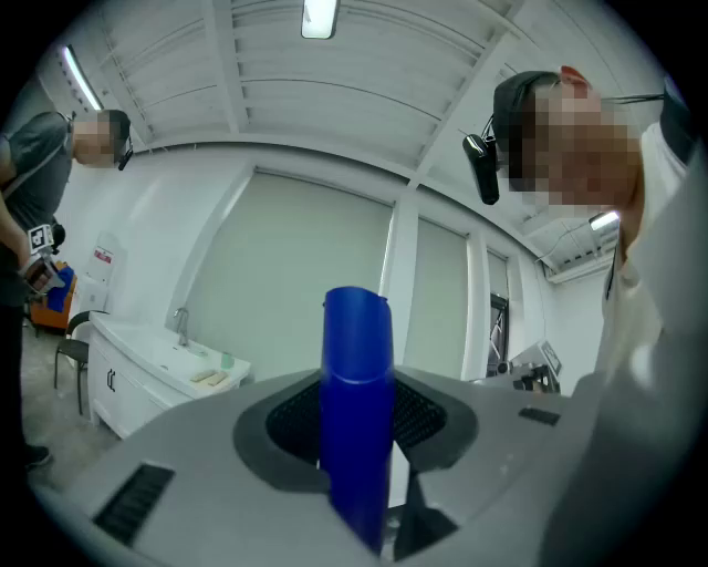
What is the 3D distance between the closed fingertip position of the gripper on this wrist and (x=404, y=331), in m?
1.212

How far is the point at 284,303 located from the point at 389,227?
1.254 m

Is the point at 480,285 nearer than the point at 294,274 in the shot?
No

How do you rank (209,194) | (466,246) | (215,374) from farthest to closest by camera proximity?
(466,246)
(209,194)
(215,374)

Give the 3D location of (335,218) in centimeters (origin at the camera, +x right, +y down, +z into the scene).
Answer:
(-17.7, -65.7, 157.2)

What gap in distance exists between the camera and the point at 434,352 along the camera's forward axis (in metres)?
1.381

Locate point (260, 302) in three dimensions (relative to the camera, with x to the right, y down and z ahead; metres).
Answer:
(-0.736, 0.135, 1.225)

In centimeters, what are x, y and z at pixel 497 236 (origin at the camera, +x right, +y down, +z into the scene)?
(185.7, -64.0, 174.0)

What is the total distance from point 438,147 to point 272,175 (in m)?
1.744

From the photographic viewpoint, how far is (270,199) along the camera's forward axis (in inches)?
59.17

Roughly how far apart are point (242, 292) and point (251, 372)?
0.627 meters

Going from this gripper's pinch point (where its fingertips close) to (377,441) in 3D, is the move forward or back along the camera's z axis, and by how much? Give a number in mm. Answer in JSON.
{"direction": "back", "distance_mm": 35}

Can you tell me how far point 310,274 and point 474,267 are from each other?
1757 millimetres

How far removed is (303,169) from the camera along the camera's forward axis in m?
1.559

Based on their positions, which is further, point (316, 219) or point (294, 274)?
point (316, 219)

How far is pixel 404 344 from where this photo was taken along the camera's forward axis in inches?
46.96

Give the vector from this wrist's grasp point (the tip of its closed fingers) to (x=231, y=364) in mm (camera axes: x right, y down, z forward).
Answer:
(-810, 468, 792)

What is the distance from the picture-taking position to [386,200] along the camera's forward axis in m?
1.748

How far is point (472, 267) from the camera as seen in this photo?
5.507 ft

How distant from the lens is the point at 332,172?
1556 millimetres

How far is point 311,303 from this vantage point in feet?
4.280

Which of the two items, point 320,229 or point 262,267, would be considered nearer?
point 262,267

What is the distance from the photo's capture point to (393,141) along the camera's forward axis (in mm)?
1363

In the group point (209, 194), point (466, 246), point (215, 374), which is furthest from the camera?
point (466, 246)

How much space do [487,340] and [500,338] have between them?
75.7cm

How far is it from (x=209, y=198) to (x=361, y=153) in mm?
1528

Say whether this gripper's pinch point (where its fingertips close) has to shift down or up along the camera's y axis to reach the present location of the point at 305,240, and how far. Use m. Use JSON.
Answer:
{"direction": "up", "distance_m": 0.457}
